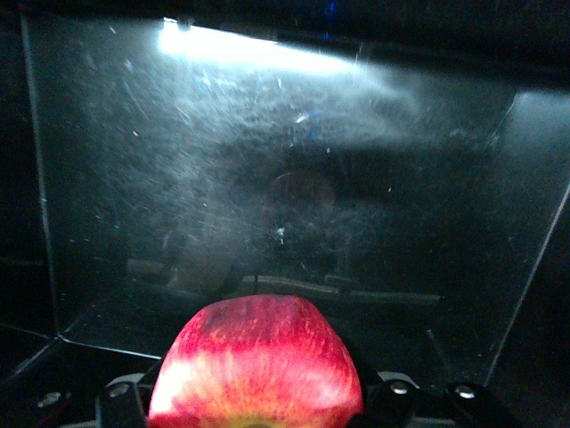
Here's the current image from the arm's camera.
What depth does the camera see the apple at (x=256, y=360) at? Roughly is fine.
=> It's about 93 millimetres away.
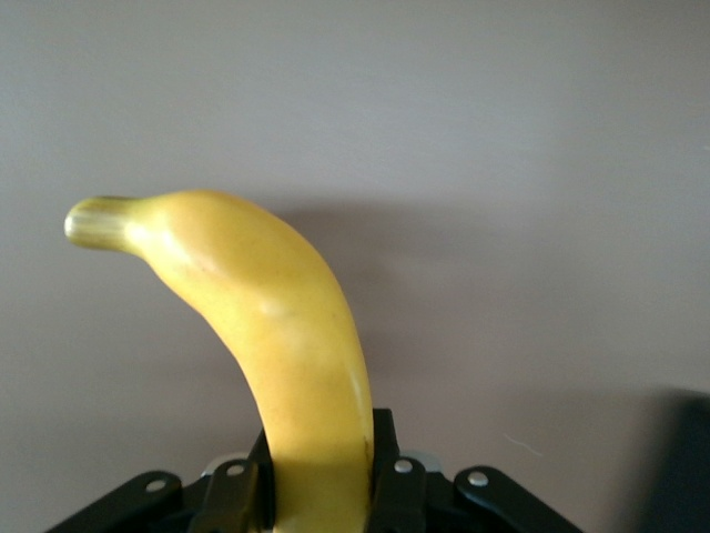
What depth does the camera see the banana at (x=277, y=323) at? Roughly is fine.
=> It's about 118 millimetres away.
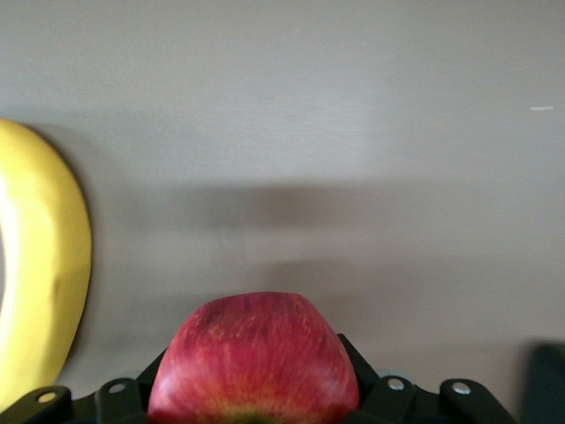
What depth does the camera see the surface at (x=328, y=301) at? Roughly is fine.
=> It's about 225 millimetres away.
